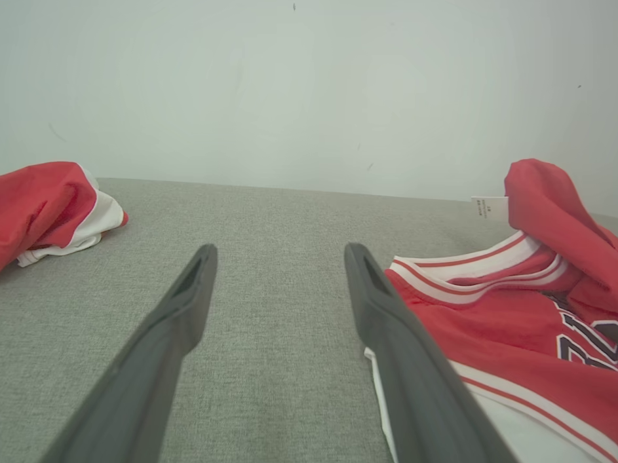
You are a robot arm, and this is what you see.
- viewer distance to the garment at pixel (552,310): 260 mm.
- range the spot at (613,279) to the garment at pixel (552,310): 46 mm.
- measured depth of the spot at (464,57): 589 mm.
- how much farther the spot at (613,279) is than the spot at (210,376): 57 mm.
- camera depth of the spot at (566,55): 616 mm.
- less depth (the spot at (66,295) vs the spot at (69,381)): The spot at (69,381).
